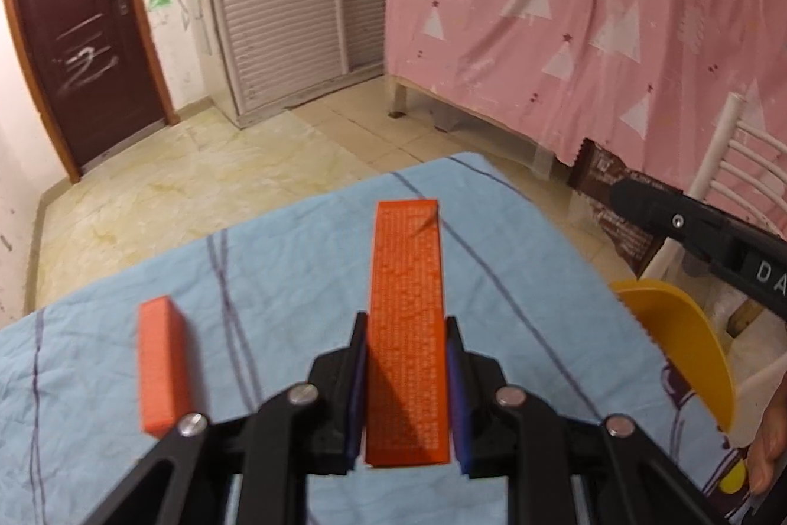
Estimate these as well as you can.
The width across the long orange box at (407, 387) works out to 2.3 centimeters.
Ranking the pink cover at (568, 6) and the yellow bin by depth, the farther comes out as the pink cover.
